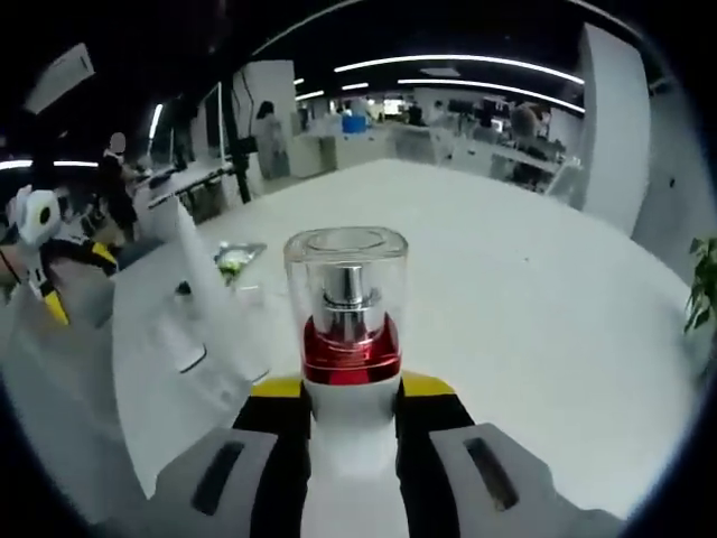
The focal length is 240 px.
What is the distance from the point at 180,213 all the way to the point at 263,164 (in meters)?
4.238

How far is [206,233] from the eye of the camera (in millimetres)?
506

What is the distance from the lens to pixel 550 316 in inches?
9.31

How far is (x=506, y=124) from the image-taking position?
2795 mm

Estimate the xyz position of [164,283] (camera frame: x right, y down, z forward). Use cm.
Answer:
(-36.4, 2.3, 34.8)

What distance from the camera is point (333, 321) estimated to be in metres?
0.079

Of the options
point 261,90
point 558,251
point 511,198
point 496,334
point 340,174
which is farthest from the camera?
point 261,90

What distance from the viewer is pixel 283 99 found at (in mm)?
3319

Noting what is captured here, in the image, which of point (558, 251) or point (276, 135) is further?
point (276, 135)

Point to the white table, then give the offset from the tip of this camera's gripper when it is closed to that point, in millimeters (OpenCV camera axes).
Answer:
[539,280], offset (286, -40, 169)

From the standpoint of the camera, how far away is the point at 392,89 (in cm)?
363.2

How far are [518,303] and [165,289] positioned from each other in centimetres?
56.9

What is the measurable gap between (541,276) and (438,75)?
4.735 meters

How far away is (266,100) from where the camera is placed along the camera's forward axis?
3.123 metres

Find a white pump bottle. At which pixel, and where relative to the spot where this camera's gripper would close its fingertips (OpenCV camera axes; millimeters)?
(346, 336), offset (-14, -33, -48)

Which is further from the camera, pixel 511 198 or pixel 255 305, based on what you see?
pixel 511 198

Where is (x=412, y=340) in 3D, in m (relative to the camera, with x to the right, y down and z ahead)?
(0.062, 0.073, 0.240)

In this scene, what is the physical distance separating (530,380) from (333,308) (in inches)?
9.21

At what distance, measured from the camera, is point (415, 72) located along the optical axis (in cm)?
323.0
